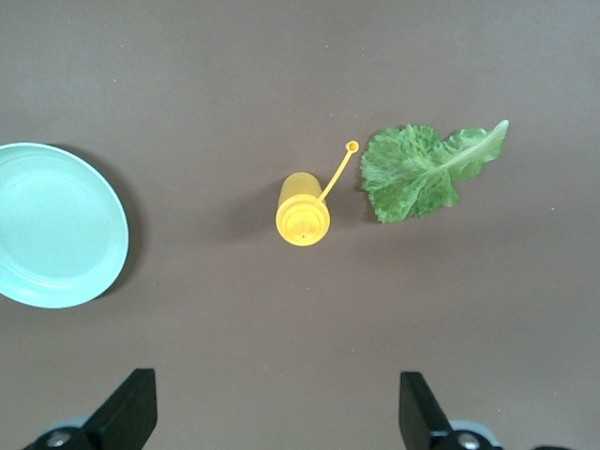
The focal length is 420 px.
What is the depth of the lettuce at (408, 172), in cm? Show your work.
Real size ≈ 13.9 cm
Opposite edges: (361, 174), (480, 170)
Apparent size = √((480 − 361)² + (174 − 170)²) = 119 px
Depth = focal length × real size / apparent size = 420 × 13.9 / 119 = 49.1 cm
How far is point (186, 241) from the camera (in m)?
0.513
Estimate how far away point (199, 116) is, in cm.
47.2
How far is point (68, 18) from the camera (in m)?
0.440
